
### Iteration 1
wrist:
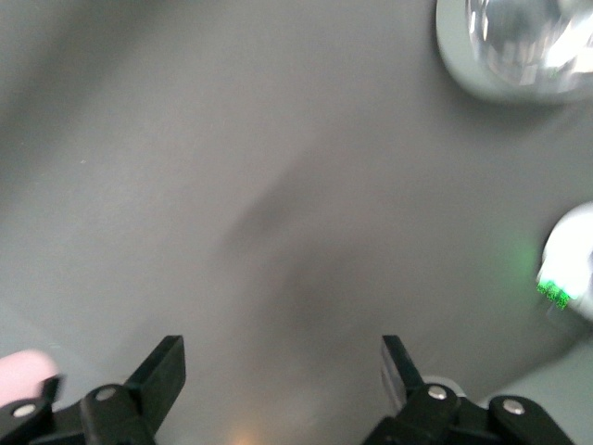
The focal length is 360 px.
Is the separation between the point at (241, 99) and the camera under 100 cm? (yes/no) yes
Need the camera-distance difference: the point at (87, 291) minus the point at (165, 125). about 13 cm

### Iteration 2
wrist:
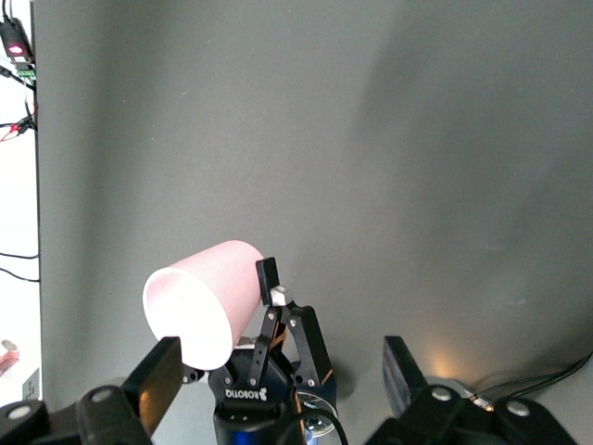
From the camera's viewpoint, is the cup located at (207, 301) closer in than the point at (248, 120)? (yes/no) yes

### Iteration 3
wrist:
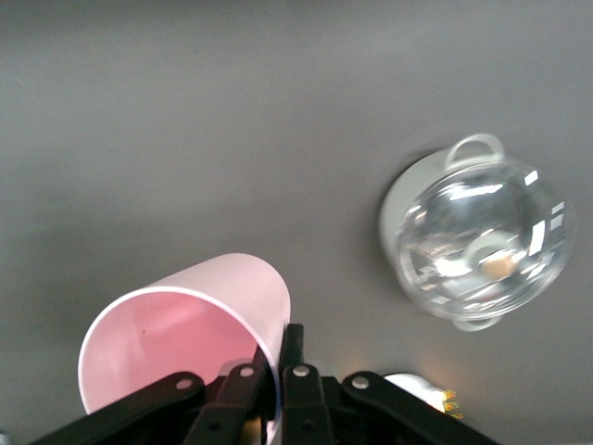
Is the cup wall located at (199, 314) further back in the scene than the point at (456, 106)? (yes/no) no
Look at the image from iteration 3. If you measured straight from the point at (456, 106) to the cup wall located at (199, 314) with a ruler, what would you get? about 53 cm
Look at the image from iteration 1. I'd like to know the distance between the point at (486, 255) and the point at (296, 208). about 37 cm

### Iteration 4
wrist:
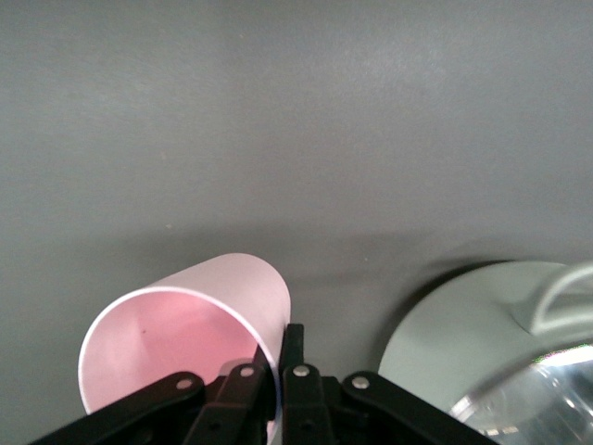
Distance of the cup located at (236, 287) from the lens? about 15 cm
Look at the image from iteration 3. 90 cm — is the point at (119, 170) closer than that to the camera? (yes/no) yes
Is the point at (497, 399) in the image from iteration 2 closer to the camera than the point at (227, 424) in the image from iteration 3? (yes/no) no
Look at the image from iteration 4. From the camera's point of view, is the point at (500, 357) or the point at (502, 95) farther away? the point at (502, 95)
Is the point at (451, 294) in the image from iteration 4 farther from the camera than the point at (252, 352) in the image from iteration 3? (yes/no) yes
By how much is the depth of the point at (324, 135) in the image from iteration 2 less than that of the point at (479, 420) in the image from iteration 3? 22 cm
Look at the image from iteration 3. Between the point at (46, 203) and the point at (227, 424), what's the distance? about 72 cm
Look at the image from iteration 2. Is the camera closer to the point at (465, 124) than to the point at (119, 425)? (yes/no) no
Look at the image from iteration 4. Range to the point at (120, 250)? about 33 cm
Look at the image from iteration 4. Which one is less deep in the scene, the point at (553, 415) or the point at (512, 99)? the point at (553, 415)
